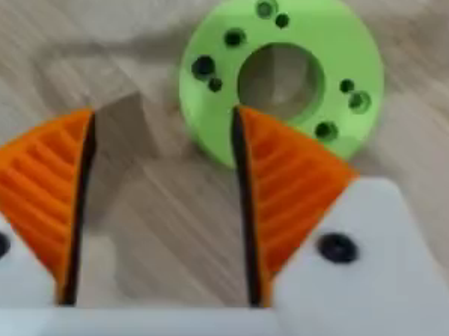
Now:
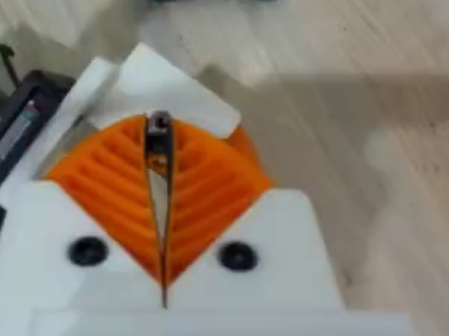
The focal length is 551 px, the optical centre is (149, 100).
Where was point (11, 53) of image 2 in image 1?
out of view
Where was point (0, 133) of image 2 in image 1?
out of view
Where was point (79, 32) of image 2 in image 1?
out of view
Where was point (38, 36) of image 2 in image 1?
out of view
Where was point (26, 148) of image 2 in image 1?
out of view
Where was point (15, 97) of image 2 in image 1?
out of view
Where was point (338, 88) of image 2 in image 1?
out of view
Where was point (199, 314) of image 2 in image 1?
on the gripper
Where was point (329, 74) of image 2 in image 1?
out of view
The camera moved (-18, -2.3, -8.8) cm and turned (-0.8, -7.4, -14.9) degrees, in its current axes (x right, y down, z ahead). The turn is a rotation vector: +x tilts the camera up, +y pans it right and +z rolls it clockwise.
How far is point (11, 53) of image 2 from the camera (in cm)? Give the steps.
Match in image 1: out of view, so can't triangulate
Depth ≈ 42.8 cm
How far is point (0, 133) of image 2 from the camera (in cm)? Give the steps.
Match in image 1: out of view, so can't triangulate
Depth ≈ 21.4 cm
